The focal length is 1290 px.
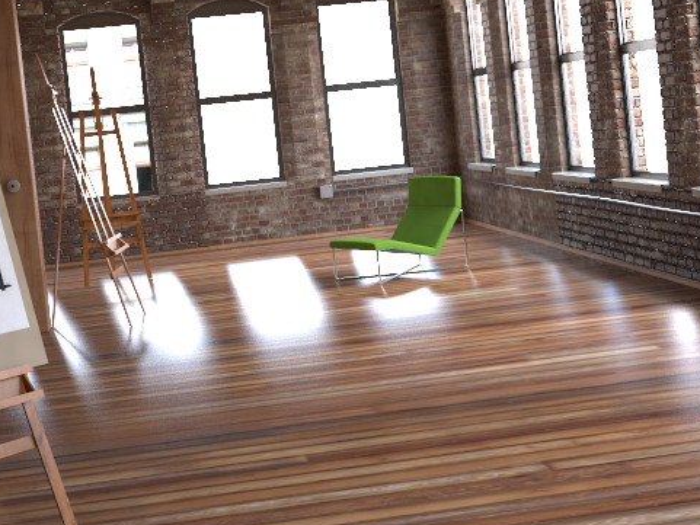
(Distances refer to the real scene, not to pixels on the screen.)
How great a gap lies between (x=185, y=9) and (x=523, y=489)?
10.5 m

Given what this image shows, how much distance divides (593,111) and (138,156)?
6043mm

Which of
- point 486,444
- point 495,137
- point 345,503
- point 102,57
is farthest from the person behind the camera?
point 102,57

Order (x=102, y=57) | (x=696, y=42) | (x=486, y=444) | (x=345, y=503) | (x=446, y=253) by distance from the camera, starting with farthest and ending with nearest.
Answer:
(x=102, y=57), (x=446, y=253), (x=696, y=42), (x=486, y=444), (x=345, y=503)

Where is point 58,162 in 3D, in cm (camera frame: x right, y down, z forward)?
(-329, -113, 1437)

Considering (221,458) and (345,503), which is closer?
(345,503)

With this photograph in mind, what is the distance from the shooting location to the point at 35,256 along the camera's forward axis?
31.9 feet

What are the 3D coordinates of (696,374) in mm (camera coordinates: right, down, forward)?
(1682, 538, 6458)

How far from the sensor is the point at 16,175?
962 cm

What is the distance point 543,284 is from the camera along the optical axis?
32.1ft

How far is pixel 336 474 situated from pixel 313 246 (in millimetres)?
8770

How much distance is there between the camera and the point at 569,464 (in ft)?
16.9

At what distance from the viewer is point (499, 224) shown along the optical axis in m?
13.7

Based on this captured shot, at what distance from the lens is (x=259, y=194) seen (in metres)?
14.8

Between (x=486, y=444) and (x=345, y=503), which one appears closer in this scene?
(x=345, y=503)

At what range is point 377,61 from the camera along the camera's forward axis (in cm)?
1505

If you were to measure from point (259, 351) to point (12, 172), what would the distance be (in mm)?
2750

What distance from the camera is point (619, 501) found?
15.3 ft

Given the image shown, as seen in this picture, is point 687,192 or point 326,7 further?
point 326,7

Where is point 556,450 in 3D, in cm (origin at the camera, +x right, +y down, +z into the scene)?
(83, 76, 538)

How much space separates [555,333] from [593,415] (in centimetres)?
197

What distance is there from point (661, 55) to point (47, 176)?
774 cm

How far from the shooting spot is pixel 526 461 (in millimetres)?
5251
